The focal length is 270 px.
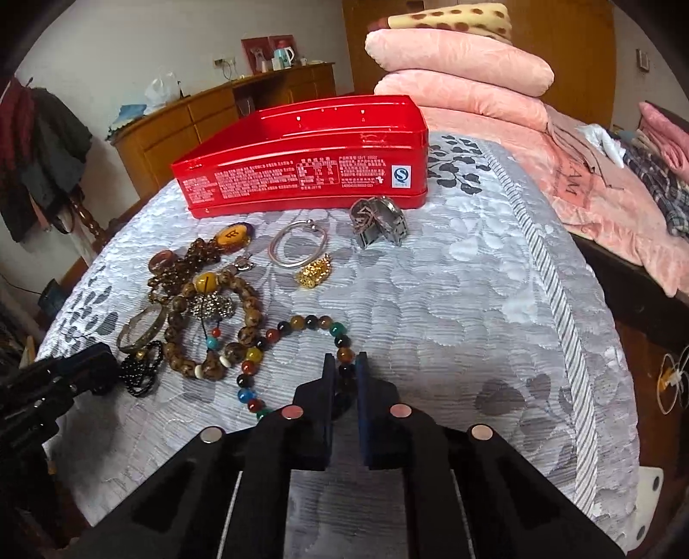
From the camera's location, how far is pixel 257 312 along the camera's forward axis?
14.9 centimetres

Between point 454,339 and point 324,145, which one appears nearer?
point 454,339

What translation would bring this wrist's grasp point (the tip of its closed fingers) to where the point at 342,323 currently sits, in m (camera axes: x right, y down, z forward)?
(-0.002, -0.020, 0.016)

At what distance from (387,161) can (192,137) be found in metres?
1.698

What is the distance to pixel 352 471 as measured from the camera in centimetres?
9.4

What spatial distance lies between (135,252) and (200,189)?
114 millimetres

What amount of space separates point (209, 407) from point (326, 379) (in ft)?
0.242

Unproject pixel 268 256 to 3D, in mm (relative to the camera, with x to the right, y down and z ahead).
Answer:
(-58, -28, 194)

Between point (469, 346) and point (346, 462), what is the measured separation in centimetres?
8.4

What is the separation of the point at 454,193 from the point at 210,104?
1.818 metres

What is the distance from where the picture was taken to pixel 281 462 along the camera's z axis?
0.189ft

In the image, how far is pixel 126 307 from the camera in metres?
0.177

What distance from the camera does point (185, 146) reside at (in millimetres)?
1237

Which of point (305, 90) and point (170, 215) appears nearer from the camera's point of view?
point (170, 215)

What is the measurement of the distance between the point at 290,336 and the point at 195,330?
68 mm

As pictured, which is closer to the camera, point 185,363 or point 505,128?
point 185,363

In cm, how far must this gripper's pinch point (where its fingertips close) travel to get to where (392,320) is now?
3.6

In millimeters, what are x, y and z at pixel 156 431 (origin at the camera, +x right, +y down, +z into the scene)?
(-107, 79, 108)

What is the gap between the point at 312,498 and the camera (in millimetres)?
87

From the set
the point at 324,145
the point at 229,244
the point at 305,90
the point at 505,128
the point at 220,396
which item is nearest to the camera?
the point at 220,396

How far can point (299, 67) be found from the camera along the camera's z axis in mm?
1702

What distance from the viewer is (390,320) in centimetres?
14.3

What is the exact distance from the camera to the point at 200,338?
0.489ft

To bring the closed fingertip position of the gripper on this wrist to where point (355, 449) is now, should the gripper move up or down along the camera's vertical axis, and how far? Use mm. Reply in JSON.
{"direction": "down", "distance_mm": 31}

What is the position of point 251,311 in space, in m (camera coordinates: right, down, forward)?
(-0.054, 0.011, 0.148)

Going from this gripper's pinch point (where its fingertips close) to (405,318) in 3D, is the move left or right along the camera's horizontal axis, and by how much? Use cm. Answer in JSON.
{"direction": "right", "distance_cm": 3.2}

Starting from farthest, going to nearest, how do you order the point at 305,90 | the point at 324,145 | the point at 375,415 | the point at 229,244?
the point at 305,90 > the point at 229,244 > the point at 324,145 > the point at 375,415
